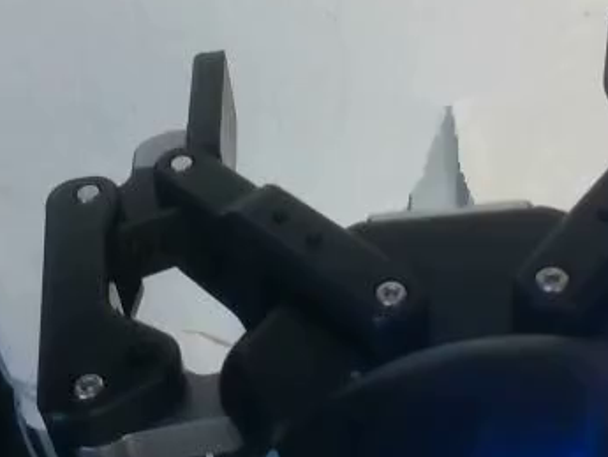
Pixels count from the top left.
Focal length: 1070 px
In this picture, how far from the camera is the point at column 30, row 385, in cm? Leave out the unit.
93.9
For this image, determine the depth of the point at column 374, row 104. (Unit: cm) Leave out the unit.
69.6
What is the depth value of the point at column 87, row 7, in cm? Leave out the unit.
63.9
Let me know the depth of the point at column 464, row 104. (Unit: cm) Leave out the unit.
69.6
